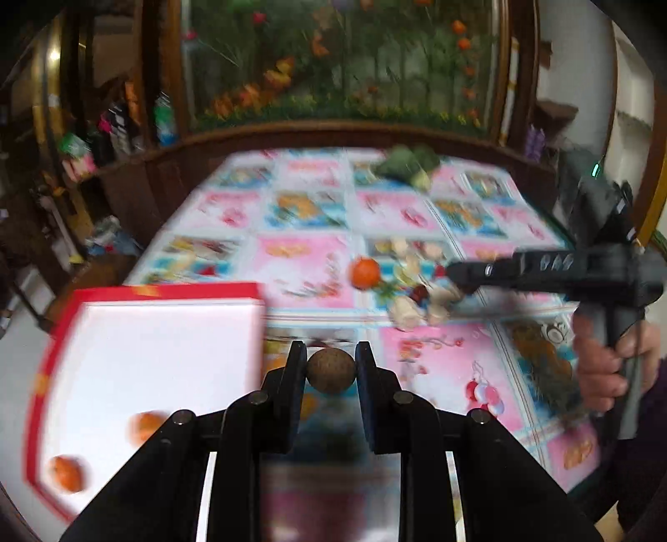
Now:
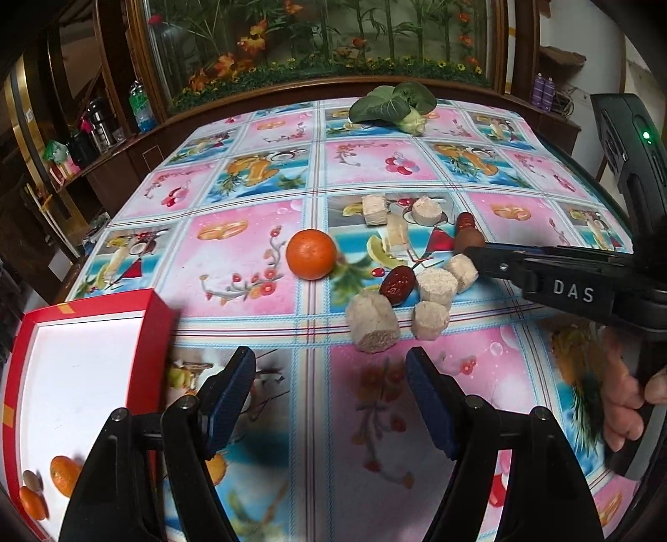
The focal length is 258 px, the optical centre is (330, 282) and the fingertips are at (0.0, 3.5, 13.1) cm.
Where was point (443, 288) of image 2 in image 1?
[445, 297]
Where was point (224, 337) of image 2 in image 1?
[306, 321]
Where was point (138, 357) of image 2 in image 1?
[253, 330]
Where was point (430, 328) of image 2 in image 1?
[439, 318]
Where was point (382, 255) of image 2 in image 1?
[404, 278]
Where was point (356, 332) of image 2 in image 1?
[398, 317]
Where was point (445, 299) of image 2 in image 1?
[446, 304]
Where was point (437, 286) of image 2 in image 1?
[441, 296]
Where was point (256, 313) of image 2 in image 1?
[326, 307]
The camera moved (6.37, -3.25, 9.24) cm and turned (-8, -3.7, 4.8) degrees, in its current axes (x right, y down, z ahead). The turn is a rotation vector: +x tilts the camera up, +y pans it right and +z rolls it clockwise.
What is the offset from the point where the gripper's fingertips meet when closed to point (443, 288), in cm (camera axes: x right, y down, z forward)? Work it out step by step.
Match in image 1: (445, 297)
Lens distortion: small
Corrected for the turn = (445, 297) rotated by (8, 3.7, -4.8) degrees = (466, 250)
Disparity in y = 250 − 288 = -38 px
Pixels from centre = 250 − 282 = -32 px
Depth = (focal length × move down − pixels from centre × move ahead) / disparity = (258 × (-3.25) − (-32) × 9.24) / (-38) = (-838.5 − (-295.68)) / (-38) = -542.82 / (-38) = 14.3 cm
Right of the camera ≈ 6.8 cm
Down from the camera ≈ 0.4 cm
From the fingertips = (right, down, depth) − fingertips = (6.8, 0.4, 14.3) − (0.0, 3.5, 13.1) = (6.8, -3.1, 1.2) cm
If I closed now, would that point be between the fingertips? no
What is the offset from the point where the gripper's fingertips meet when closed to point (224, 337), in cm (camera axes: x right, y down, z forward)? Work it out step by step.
Match in image 1: (306, 321)
Lens distortion: too large to triangulate
Depth by eye ≈ 15.7 cm
Right of the camera ≈ -6.9 cm
Down from the camera ≈ 3.6 cm
From the fingertips = (right, down, depth) − fingertips = (-6.9, 3.6, 15.7) − (0.0, 3.5, 13.1) = (-6.9, 0.1, 2.6) cm
If I closed now, would that point be between the fingertips? no
